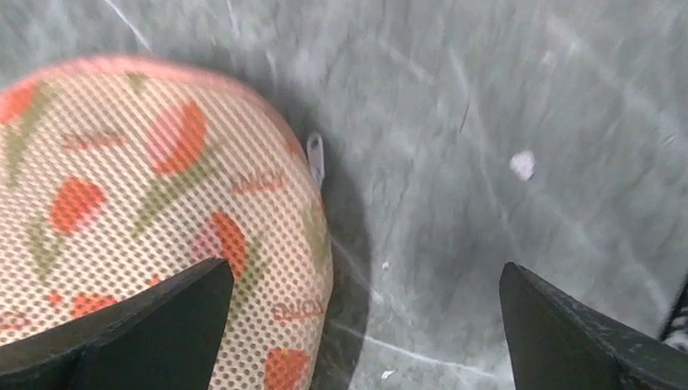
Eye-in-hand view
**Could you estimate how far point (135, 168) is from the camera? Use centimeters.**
Close to 20.7 cm.

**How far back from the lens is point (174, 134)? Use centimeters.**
The camera is 20.8 cm from point (174, 134).

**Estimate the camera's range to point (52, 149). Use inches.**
8.2 in.

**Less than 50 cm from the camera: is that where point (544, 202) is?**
Yes

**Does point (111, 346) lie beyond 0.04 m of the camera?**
Yes

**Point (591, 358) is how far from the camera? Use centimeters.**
It's roughly 8.0 cm from the lens.

